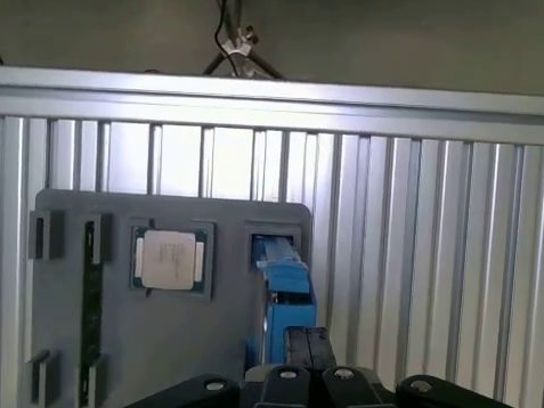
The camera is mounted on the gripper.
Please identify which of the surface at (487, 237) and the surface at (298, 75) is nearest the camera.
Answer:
surface at (487, 237)
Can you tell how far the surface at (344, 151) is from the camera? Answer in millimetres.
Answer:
342
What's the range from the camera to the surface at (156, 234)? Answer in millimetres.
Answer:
324
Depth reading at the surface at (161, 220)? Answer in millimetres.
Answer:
336
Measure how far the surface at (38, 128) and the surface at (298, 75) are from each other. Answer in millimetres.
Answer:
876
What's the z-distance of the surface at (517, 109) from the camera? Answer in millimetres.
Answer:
341
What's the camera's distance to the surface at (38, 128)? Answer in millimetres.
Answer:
337
